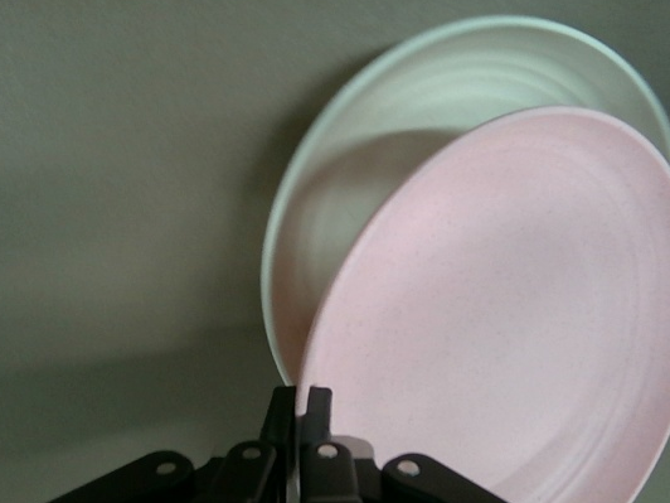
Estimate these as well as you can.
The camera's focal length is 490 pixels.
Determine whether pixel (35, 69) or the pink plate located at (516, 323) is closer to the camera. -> pixel (35, 69)
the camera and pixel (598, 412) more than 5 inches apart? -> yep
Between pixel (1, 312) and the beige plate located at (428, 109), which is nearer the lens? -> pixel (1, 312)
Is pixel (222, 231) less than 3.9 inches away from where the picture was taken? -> nope
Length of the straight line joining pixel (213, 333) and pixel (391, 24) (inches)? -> 5.7 inches
